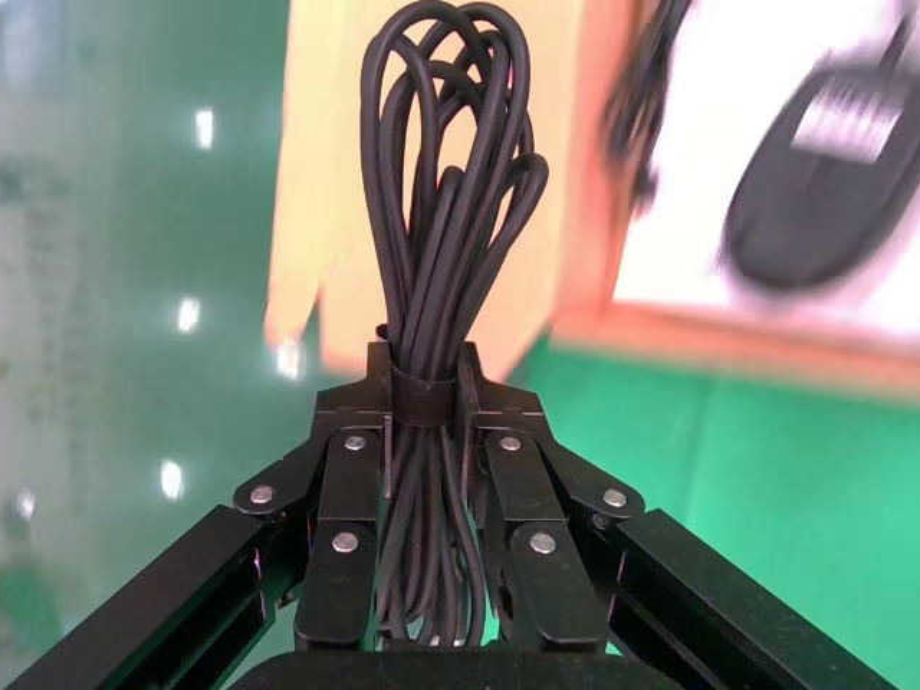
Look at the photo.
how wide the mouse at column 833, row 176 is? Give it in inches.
2.5 in.
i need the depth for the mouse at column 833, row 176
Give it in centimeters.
26.9 cm.
